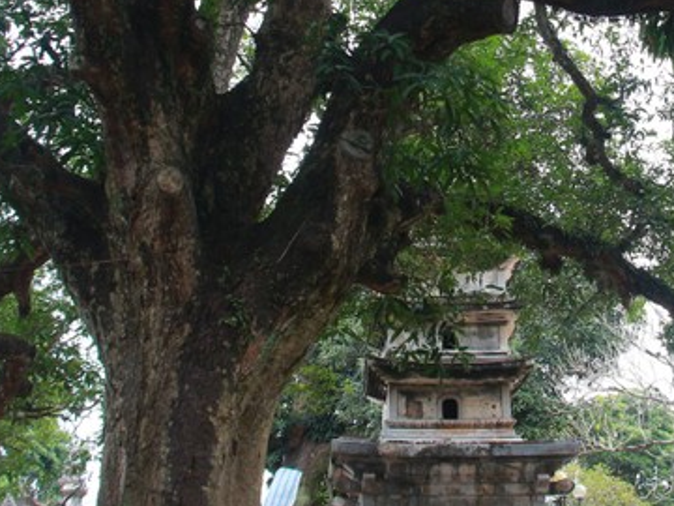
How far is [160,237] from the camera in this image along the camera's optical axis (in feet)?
16.4

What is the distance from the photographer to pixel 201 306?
497 cm

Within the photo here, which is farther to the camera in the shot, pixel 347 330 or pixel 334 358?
pixel 334 358

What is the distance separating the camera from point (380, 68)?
5532 millimetres

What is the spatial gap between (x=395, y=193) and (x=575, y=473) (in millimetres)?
28906

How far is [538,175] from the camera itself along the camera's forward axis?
34.4 ft

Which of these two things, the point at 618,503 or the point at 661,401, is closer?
the point at 661,401

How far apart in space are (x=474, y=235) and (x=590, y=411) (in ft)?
52.8

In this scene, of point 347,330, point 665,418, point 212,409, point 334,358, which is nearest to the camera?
point 212,409

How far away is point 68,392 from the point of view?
11.9m

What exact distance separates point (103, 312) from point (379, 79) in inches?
71.5

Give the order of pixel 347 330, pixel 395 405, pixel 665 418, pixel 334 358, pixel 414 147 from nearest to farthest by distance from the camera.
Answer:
pixel 414 147 < pixel 347 330 < pixel 395 405 < pixel 334 358 < pixel 665 418

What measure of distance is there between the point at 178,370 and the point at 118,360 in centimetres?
38

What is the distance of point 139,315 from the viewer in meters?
5.05

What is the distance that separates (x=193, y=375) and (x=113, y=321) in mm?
577

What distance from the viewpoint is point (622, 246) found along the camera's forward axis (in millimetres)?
9111

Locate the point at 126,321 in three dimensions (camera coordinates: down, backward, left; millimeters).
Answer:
(316, -5098, 979)

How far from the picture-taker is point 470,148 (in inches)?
216

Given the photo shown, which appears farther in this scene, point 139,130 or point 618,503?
point 618,503

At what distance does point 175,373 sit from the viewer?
4833 mm

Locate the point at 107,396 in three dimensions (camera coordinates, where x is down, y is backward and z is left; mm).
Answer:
(663, -5088, 1055)

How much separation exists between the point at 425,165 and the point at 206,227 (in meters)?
1.19

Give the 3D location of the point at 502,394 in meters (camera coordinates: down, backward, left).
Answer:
(2.30, -16.75, -2.69)
